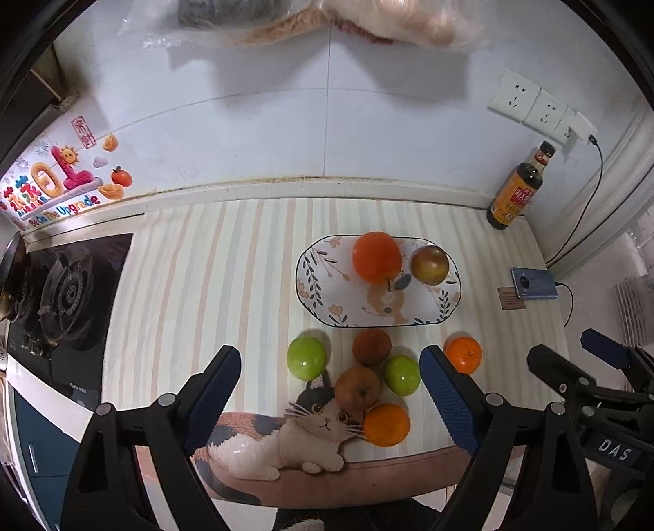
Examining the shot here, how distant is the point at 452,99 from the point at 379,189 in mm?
234

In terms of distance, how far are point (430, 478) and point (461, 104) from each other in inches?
23.15

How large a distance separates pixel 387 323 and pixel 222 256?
0.30m

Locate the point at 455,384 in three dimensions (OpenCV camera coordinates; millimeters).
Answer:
(47, 39, 77)

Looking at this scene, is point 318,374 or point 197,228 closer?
point 318,374

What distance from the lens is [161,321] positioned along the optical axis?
0.36 metres

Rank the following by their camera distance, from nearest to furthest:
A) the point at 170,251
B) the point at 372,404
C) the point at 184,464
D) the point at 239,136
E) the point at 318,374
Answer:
the point at 184,464
the point at 372,404
the point at 318,374
the point at 239,136
the point at 170,251

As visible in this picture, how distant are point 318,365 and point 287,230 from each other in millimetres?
249

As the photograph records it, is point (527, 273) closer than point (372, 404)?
No

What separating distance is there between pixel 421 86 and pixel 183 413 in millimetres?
426

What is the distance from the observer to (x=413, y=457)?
28.7 cm

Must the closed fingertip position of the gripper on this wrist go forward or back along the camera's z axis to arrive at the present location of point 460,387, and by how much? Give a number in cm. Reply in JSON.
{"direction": "back", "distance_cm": 5.5}

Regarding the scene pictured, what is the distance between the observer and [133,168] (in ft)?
1.17

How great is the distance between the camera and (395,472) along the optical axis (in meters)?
0.28

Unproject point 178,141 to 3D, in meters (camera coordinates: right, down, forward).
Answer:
(-0.262, -0.238, 0.332)

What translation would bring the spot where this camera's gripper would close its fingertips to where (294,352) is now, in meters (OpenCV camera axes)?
(-0.044, 0.062, 0.181)

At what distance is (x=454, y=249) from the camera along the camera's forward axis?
1.465ft

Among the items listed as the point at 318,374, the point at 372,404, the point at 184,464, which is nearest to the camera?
the point at 184,464

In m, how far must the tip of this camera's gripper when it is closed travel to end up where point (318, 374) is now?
0.20

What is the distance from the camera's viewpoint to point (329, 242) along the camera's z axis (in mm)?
413

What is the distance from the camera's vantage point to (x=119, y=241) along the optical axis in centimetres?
42.3

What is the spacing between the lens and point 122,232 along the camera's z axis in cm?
43.5

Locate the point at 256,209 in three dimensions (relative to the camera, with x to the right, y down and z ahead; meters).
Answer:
(-0.142, -0.134, 0.466)

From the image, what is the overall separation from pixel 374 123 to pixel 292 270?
0.918 ft

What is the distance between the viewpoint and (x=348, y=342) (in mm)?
366

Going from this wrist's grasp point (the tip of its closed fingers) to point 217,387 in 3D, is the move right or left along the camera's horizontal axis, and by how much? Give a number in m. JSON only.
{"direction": "left", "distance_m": 0.043}

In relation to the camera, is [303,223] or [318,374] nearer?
[318,374]
